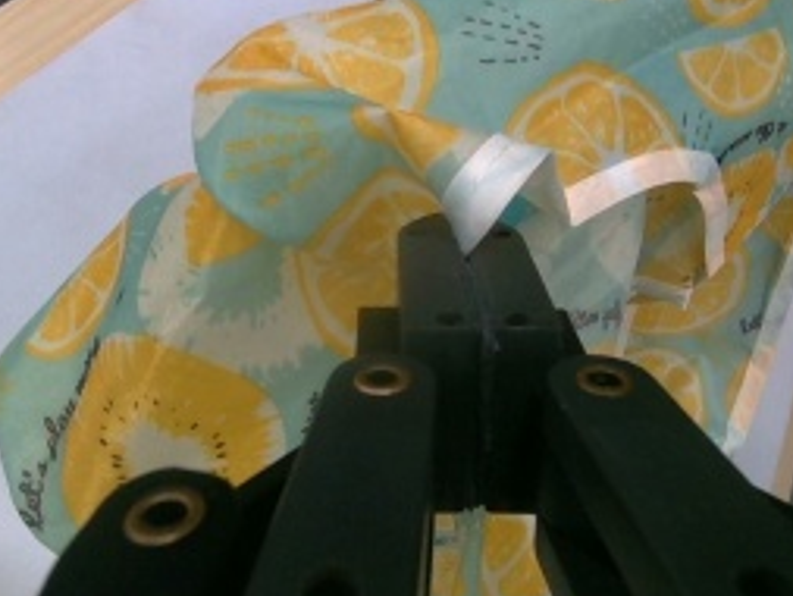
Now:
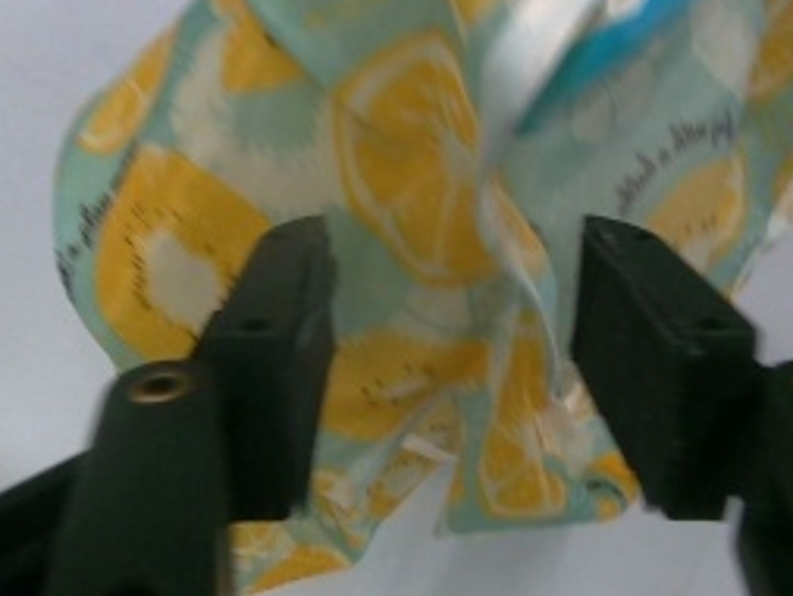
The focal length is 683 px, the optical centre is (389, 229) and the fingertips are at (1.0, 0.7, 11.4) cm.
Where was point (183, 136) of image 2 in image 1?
[152, 319]
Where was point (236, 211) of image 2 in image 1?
[215, 381]
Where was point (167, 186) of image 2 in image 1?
[140, 374]
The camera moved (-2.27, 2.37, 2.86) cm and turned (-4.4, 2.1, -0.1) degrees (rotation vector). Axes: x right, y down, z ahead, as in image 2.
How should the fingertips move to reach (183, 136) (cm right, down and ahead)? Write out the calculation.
Same point in image 1: (152, 319)
Lens distortion: small
Corrected for the turn = (152, 319) rotated by (4.4, -2.1, 0.1) degrees = (125, 266)
Shift in y = 266 - 136 = 130 px
Pixels from centre = 266 - 229 = 37 px
Depth = (focal length * move down - pixels from centre * move ahead) / shift = (683 * 2.37 - 37 * 2.86) / 130 = (1618.71 - 105.82) / 130 = 1512.89 / 130 = 11.6 cm
Right of the camera = (x - centre x) * depth / focal length = (183 - 389) * 11.6 / 683 = -3.5 cm
Down from the camera = (y - centre y) * depth / focal length = (136 - 229) * 11.6 / 683 = -1.6 cm
From the fingertips = (right, down, depth) - fingertips = (-3.5, -1.6, 11.6) - (1.0, 0.7, 11.4) = (-4.5, -2.3, 0.2) cm
Would the fingertips close on that exact spot? no
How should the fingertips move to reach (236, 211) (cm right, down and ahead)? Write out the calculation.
Same point in image 1: (215, 381)
Lens distortion: small
Corrected for the turn = (215, 381) rotated by (4.4, -2.1, 0.1) degrees = (190, 328)
Shift in y = 328 - 211 = 117 px
Pixels from centre = 328 - 229 = 99 px
Depth = (focal length * move down - pixels from centre * move ahead) / shift = (683 * 2.37 - 99 * 2.86) / 117 = (1618.71 - 283.14) / 117 = 1335.57 / 117 = 11.4 cm
Right of the camera = (x - centre x) * depth / focal length = (236 - 389) * 11.4 / 683 = -2.6 cm
Down from the camera = (y - centre y) * depth / focal length = (211 - 229) * 11.4 / 683 = -0.3 cm
From the fingertips = (right, down, depth) - fingertips = (-2.6, -0.3, 11.4) - (1.0, 0.7, 11.4) = (-3.6, -1.0, 0.0) cm
Would the fingertips close on that exact spot? maybe
